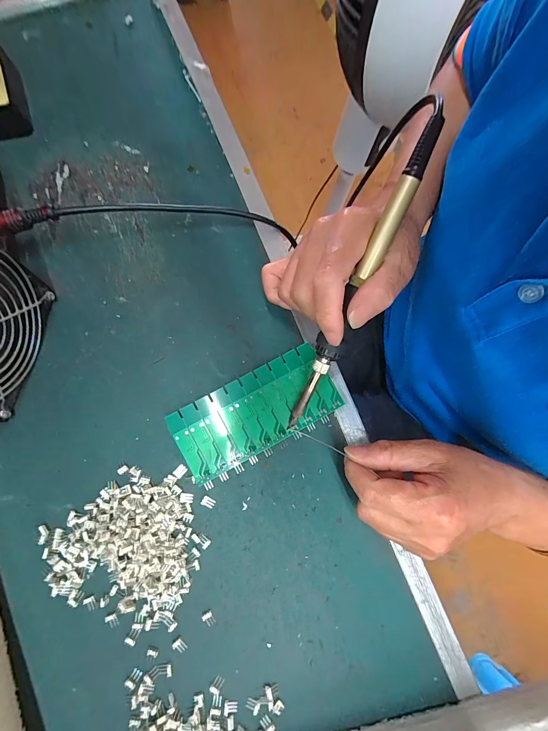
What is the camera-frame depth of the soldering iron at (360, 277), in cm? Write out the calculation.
Edge pixels: (442, 100), (288, 427)
Physical span across the view ~ 24.7 cm
Apparent span = sqrt((442 - 288)**2 + (427 - 100)**2) = 361 px
Focal length ~ 320 px
Distance from the camera = focal length * physical span / apparent span = 320 * 24.7 / 361 = 21.9 cm
